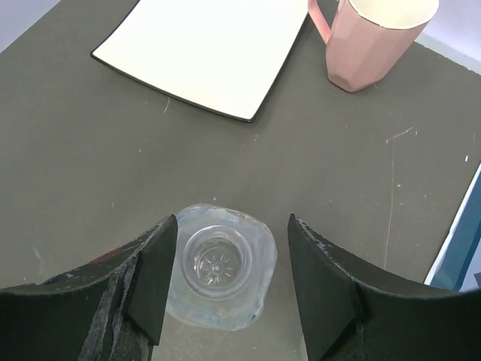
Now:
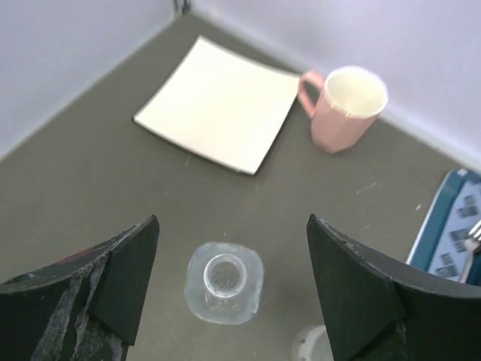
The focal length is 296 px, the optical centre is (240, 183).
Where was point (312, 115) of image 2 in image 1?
[327, 39]
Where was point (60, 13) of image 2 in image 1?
out of view
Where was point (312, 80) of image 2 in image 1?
out of view
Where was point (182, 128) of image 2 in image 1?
[156, 63]
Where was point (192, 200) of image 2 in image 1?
[172, 156]
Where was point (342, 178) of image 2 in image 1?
[366, 123]
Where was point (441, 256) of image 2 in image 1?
out of view
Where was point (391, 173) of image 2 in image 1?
[431, 115]
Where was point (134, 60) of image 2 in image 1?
out of view
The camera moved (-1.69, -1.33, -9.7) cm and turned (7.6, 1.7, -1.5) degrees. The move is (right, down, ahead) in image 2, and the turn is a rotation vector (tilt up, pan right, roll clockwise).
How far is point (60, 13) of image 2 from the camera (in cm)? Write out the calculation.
Match in image 1: out of view, so can't triangulate
Estimated depth: about 45.1 cm
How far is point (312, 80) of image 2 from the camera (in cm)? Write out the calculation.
Match in image 1: out of view, so can't triangulate
Estimated depth: about 41.0 cm
